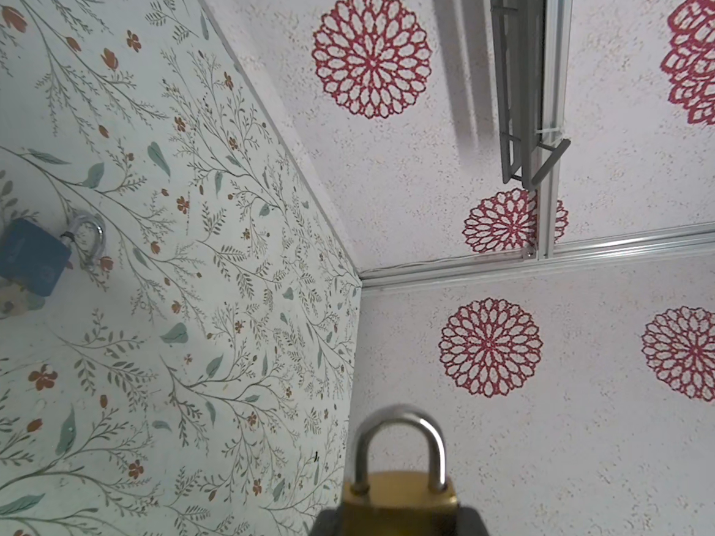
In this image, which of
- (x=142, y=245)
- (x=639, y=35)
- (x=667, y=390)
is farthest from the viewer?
(x=667, y=390)

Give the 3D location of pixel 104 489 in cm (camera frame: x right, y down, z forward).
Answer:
(-19.2, 16.0, 32.7)

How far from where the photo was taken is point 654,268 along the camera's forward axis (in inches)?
29.68

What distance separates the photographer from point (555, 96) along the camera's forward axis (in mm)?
566

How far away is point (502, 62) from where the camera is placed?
0.48 meters

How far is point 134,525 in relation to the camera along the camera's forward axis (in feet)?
1.12

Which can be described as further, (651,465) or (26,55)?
(651,465)

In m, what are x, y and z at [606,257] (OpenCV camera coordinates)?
(0.513, -0.019, 0.798)

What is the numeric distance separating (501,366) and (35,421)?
70.1cm

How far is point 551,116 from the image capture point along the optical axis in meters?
0.59

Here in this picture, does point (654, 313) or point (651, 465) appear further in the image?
point (654, 313)

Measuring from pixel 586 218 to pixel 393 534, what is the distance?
0.82 metres

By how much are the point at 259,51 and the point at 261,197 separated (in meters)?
0.20

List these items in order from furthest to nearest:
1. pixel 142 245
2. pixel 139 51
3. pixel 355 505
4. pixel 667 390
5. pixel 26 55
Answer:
pixel 667 390 → pixel 139 51 → pixel 142 245 → pixel 26 55 → pixel 355 505

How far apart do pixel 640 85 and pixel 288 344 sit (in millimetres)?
609

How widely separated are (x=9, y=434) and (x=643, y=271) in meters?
0.93

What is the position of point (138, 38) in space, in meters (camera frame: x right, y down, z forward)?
(-0.206, -0.204, 0.431)

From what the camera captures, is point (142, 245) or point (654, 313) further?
point (654, 313)

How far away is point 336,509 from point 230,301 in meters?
0.44

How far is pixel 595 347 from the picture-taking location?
0.72 meters

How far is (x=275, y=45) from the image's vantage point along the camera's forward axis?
2.015 feet

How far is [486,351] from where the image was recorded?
0.81m

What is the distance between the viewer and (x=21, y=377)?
289 millimetres
